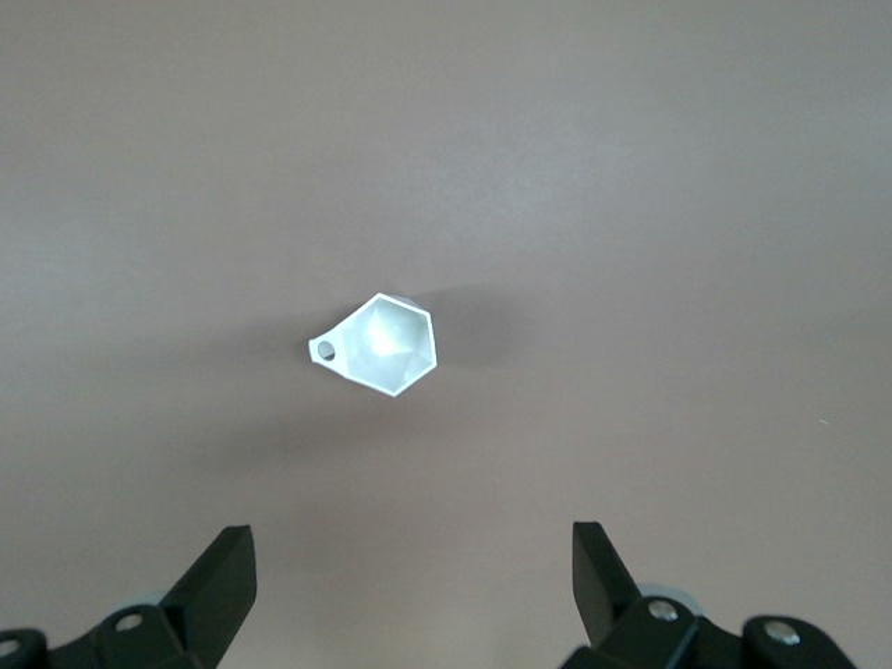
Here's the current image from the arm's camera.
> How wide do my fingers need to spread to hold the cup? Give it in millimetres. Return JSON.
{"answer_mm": 101}
